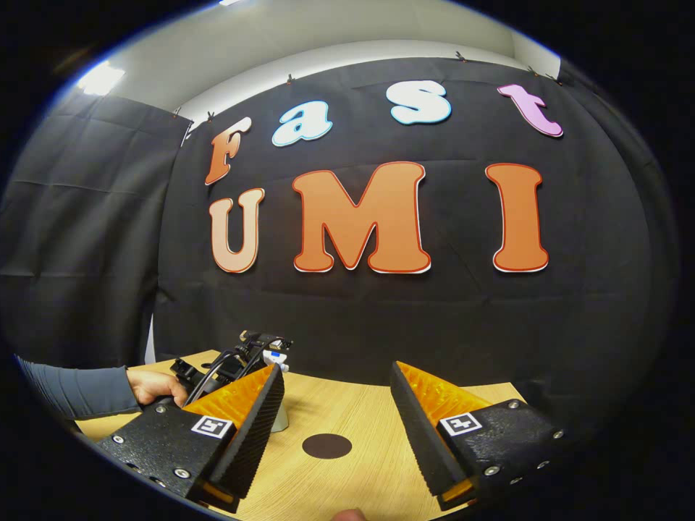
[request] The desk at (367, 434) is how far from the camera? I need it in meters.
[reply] About 0.324 m.
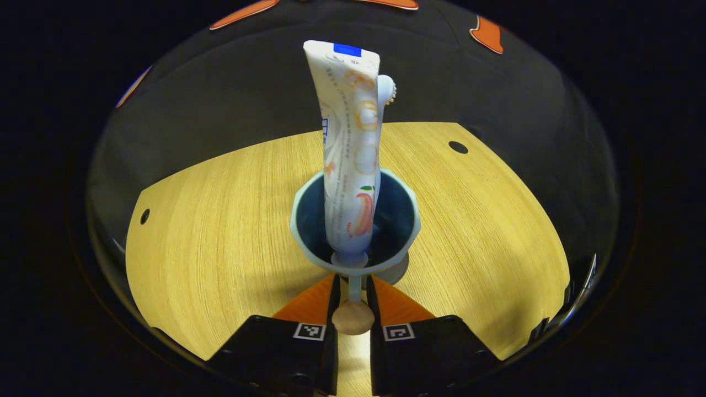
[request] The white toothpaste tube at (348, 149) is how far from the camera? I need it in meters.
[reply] About 0.085 m.
